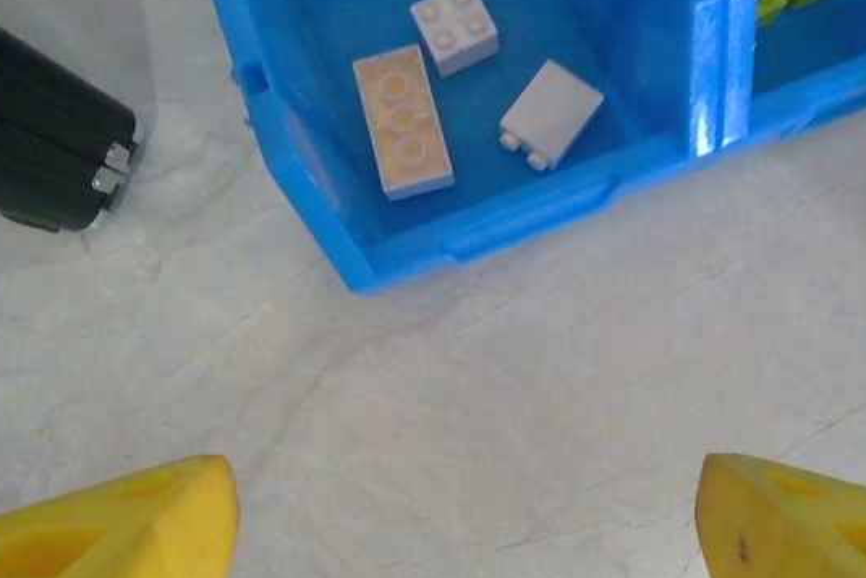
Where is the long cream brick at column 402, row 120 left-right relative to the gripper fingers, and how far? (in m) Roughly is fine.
The arm's lateral step to align the jaws with the long cream brick at column 402, row 120 is 0.03 metres to the left.
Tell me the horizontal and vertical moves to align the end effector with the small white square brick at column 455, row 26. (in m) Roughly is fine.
The horizontal and vertical correction to target the small white square brick at column 455, row 26 is 0.00 metres to the left and 0.04 metres up.
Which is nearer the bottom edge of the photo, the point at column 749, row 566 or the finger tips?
The point at column 749, row 566 is closer to the bottom edge than the finger tips.
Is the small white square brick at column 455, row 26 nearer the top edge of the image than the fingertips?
Yes.
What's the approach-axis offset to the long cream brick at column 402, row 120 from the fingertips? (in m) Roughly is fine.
The long cream brick at column 402, row 120 lies ahead of the gripper tips, along the gripper axis, by 0.22 metres.
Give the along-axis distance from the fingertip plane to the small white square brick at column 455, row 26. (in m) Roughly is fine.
The fingertips would draw even with the small white square brick at column 455, row 26 after a forward move of 0.24 metres.
